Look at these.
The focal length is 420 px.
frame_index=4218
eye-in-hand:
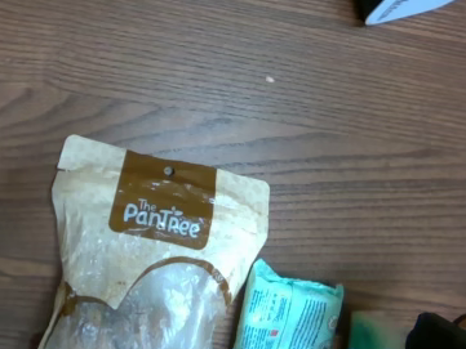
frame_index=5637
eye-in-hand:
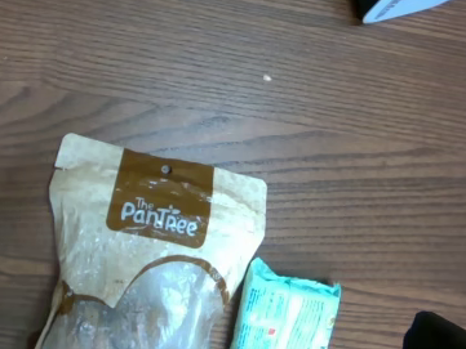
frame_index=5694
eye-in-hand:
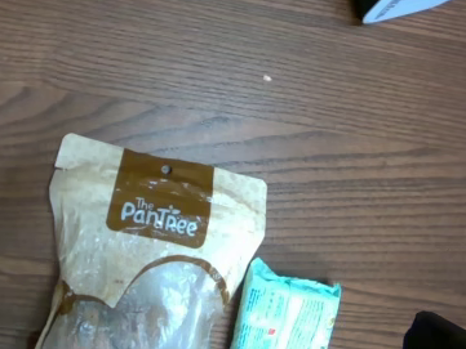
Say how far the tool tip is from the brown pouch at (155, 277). 192 millimetres
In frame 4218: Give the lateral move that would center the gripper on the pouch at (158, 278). left by 18 millimetres
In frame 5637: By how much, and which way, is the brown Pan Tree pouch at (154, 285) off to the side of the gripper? left by 20 millimetres
